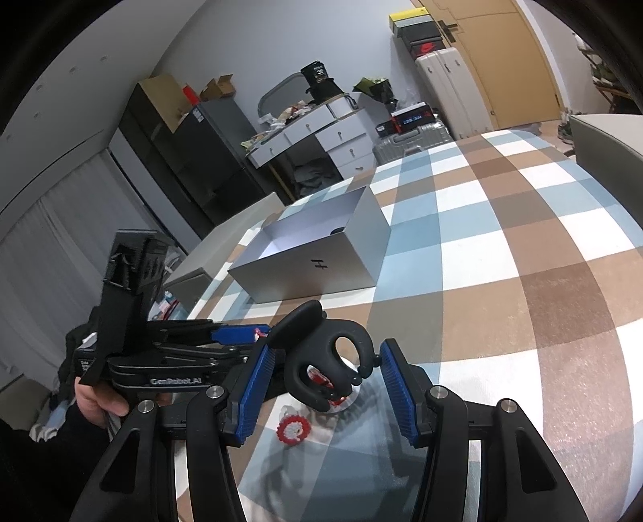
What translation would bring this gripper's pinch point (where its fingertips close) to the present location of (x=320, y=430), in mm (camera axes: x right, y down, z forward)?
(-6, 66, 17)

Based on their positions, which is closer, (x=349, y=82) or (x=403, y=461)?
(x=403, y=461)

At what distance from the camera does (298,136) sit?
1.580 metres

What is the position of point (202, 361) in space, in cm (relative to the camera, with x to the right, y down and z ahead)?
(-8.0, 5.2, 13.7)

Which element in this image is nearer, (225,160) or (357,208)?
(357,208)

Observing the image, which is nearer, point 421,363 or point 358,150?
point 421,363

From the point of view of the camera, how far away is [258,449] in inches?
6.04

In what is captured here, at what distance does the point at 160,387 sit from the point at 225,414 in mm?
89

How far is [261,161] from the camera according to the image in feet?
6.016

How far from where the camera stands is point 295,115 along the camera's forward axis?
5.105ft

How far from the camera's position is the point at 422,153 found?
455mm

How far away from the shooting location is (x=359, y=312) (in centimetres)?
21.7

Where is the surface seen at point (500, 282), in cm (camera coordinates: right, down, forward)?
(12.8, 0.3, 15.2)

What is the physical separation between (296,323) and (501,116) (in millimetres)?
2310

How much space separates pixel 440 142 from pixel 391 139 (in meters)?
0.288

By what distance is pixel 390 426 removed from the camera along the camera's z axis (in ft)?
0.411

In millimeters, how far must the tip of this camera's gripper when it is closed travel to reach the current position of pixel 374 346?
61

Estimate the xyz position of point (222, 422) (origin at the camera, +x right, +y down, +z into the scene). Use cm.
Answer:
(-3.3, 4.5, 6.3)

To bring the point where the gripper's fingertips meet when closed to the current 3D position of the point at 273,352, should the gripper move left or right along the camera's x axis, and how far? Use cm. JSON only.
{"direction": "left", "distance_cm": 2.8}

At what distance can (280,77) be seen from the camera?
1.620m

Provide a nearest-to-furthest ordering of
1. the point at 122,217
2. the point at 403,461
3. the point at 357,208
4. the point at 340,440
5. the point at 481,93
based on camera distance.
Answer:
the point at 403,461 < the point at 340,440 < the point at 357,208 < the point at 481,93 < the point at 122,217

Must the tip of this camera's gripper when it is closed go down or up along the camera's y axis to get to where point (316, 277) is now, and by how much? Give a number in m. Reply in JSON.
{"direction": "up", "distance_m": 0.038}

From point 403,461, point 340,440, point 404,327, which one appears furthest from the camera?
point 404,327

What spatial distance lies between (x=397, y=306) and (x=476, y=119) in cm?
159.7

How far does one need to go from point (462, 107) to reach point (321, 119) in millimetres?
945

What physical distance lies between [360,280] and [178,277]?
644 mm

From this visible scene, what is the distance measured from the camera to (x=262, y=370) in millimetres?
95
